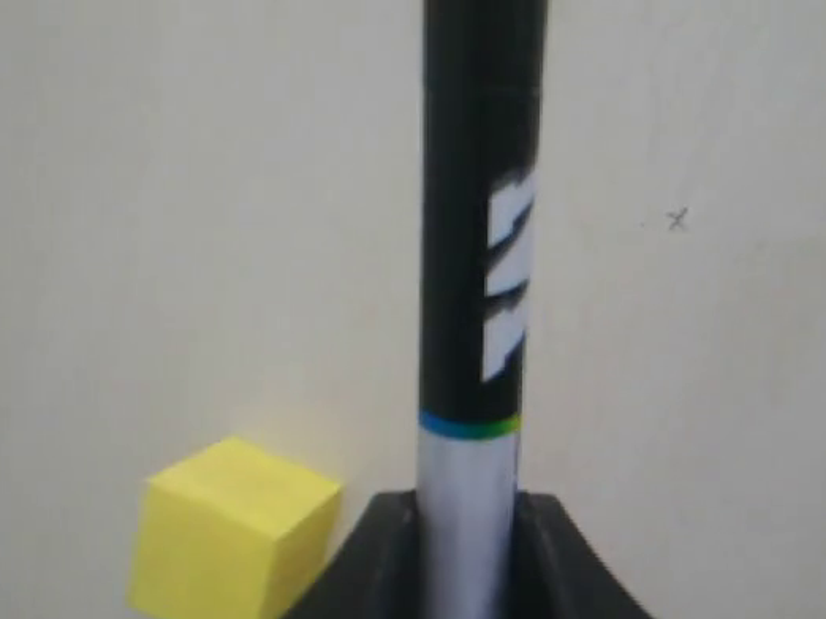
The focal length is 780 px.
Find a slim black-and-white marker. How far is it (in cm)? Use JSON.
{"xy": [483, 43], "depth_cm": 8.7}
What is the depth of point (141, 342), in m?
0.371
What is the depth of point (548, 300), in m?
0.309
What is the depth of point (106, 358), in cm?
37.9
